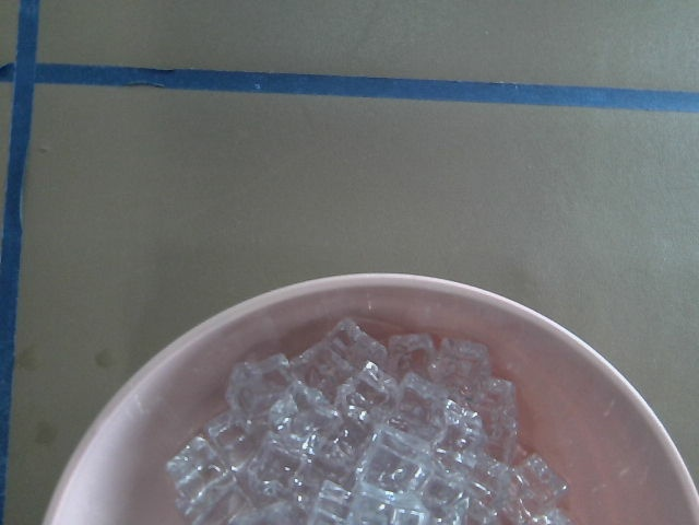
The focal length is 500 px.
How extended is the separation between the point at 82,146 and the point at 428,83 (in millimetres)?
173

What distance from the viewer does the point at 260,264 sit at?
24.7 centimetres

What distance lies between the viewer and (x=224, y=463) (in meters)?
0.204

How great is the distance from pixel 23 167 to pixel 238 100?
0.109 m

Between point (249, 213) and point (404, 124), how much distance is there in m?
0.089

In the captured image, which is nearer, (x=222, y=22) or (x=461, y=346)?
(x=461, y=346)

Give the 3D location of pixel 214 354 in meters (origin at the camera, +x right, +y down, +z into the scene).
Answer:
(-0.048, 0.033, 0.178)

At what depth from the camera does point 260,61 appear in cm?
25.0

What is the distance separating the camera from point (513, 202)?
0.251 metres

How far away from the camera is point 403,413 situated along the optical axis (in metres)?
0.203

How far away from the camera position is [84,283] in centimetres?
24.4

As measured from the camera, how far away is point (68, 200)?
245 millimetres

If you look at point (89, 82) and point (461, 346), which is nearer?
point (461, 346)

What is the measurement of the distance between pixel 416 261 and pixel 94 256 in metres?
0.157

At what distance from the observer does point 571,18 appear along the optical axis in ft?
0.837

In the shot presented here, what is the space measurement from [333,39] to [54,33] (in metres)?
0.138

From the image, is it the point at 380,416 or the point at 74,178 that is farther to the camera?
the point at 74,178

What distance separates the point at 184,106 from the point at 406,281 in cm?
16.1

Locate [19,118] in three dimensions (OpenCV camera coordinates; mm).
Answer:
(-162, -69, 246)

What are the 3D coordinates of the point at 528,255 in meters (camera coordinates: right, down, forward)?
(0.088, -0.003, 0.251)

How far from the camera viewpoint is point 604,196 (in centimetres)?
25.3
